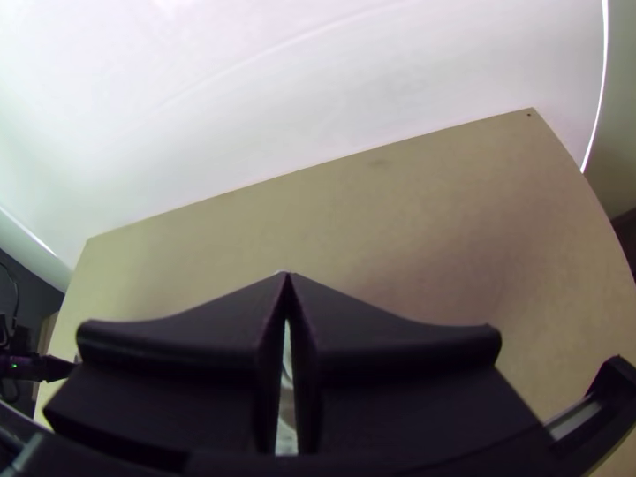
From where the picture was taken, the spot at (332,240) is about 43.3 centimetres away.
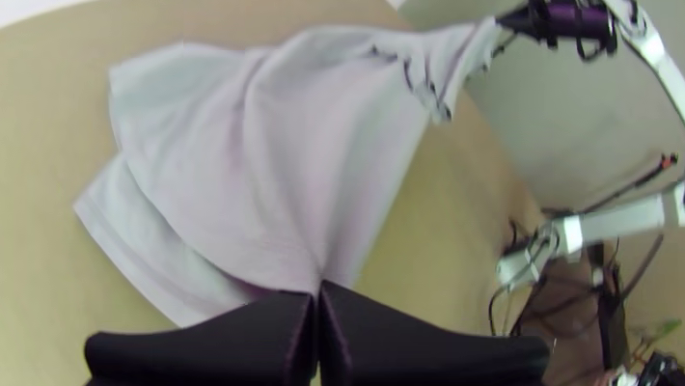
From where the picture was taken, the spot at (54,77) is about 25.5 centimetres away.
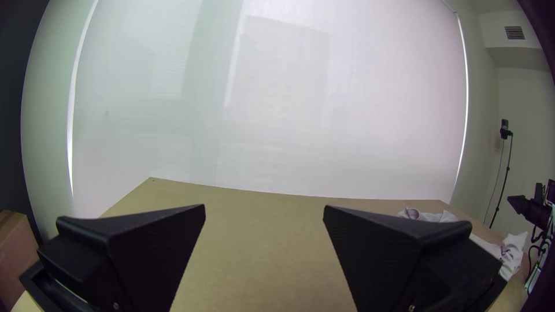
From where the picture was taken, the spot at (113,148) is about 50.9 centimetres away.
